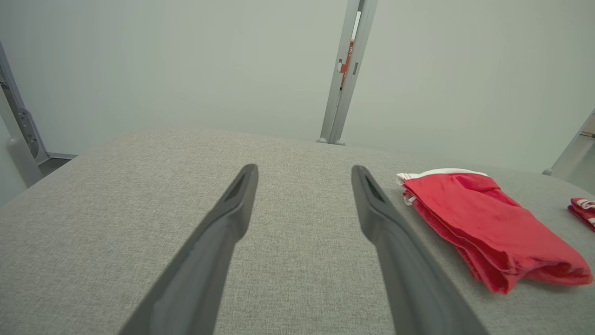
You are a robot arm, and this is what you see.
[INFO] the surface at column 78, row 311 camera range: 16 cm.
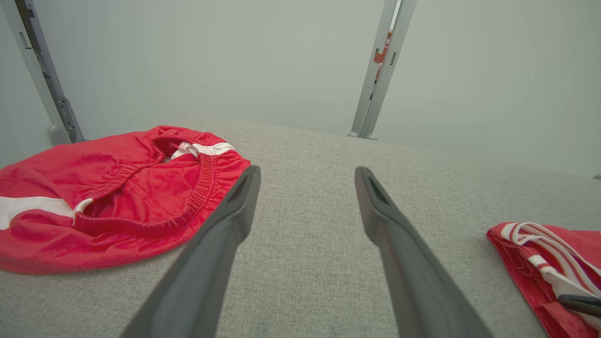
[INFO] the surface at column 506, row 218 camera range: 28 cm.
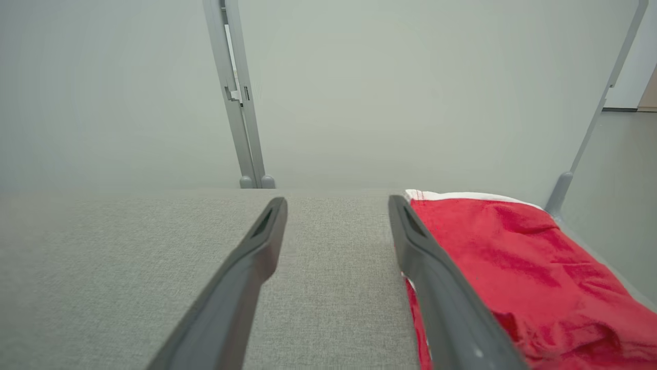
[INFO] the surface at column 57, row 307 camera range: 24 cm.
